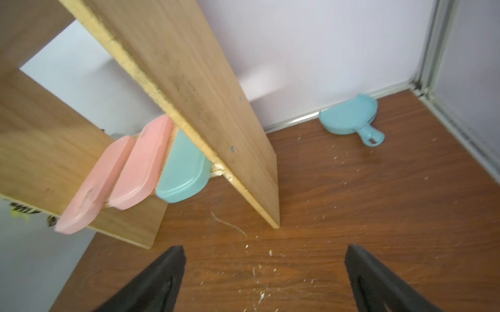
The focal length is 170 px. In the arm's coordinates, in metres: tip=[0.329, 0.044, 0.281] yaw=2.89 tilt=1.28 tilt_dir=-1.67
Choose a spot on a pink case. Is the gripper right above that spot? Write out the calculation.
Pink case: at (82, 210)
Going straight down, the gripper lands at: (336, 311)
Offset right in the image: about -0.354 m
Offset up in the image: about 0.117 m
Image right, in the arm's axes = (cos(yaw), sin(yaw)) = (cos(2.89), sin(2.89)) = (-0.969, 0.249)
Image up, in the arm's axes = (-sin(yaw), cos(yaw)) = (-0.249, -0.969)
Move = offset right * image right + offset up * image up = -0.354 * (-0.969, 0.249) + 0.117 * (-0.249, -0.969) = (0.314, -0.202) m
New position = tip + move = (0.329, 0.044) + (0.314, -0.202) = (0.643, -0.158) m
Distance to move = sqrt(0.314^2 + (-0.202)^2) = 0.373 m
Lined up (within 0.02 m)? 0.373 >= 0.02, so no
